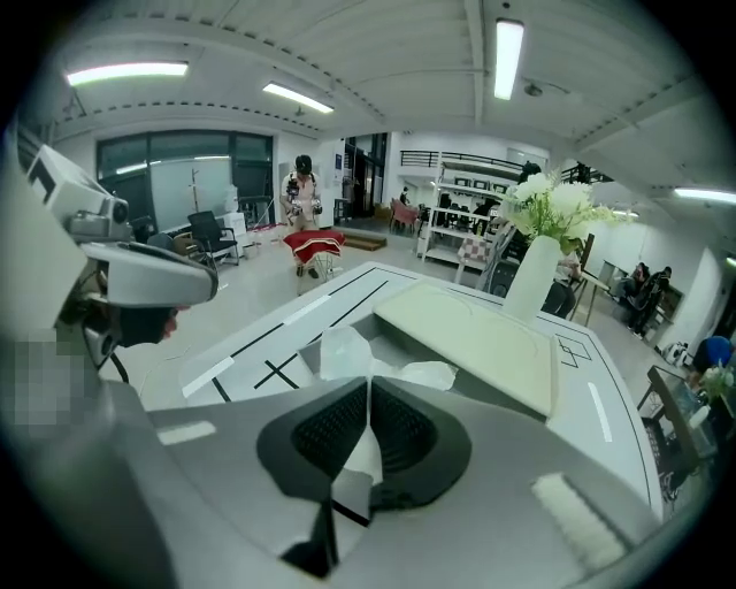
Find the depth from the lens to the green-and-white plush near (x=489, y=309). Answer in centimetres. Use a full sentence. No green-and-white plush in view, so I can't say.
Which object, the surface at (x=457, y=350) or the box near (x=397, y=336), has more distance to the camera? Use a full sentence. When the surface at (x=457, y=350) and the box near (x=397, y=336) are compared by camera distance, the farther is the box near (x=397, y=336).
